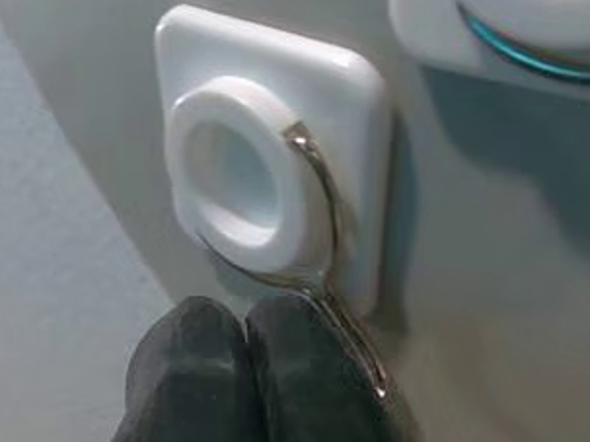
(1) Need to know the nearer one: the surface at (80, 310) or the surface at (221, 195).
Solution: The surface at (221, 195).
(2) In this picture, how far from the camera is the surface at (557, 215)?
Solution: 8.8 cm.
(3) How far are the surface at (279, 37) and the surface at (324, 326) from each other?
Solution: 3.9 cm.
(4) I need the actual distance from the surface at (557, 215) to the surface at (80, 310), not the on-screen one.
Solution: 14.3 cm.
